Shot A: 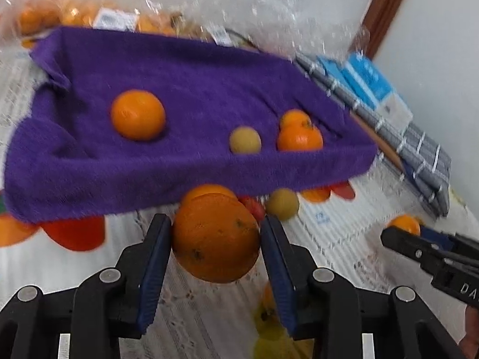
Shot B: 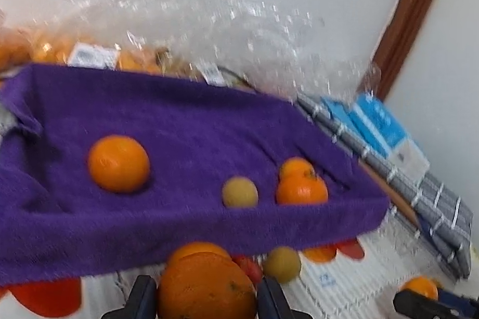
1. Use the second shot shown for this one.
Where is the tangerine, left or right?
Left.
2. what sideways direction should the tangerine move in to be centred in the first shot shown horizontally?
Right.
